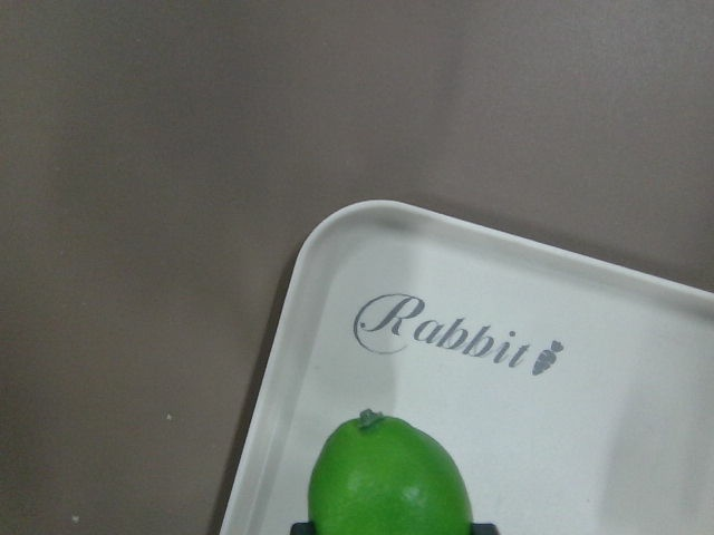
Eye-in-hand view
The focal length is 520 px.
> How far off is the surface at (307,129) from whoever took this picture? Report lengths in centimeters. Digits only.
22
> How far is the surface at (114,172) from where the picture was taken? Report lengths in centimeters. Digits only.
22
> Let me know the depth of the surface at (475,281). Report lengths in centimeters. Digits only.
22
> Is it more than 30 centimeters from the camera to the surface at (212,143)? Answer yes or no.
no
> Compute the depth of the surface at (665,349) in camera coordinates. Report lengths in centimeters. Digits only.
22
